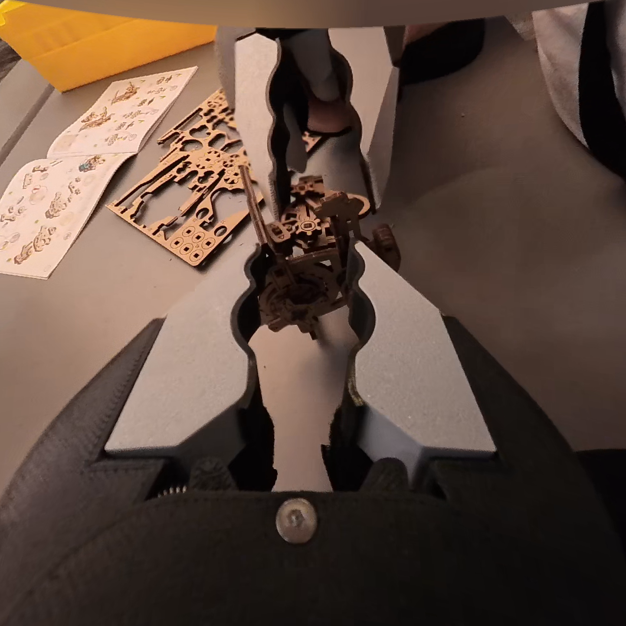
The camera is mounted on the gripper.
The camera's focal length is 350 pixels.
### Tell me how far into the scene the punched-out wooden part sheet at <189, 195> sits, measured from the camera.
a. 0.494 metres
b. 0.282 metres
b

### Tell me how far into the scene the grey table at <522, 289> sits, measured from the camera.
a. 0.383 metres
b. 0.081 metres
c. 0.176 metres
c

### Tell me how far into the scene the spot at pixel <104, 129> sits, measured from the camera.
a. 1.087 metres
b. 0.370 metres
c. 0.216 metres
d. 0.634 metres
b

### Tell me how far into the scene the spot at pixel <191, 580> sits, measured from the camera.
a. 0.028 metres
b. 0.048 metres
b

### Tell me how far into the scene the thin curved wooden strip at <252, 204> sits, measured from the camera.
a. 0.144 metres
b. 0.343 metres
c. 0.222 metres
a

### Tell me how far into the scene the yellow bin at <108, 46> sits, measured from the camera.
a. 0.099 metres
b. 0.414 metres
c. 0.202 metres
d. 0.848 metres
b

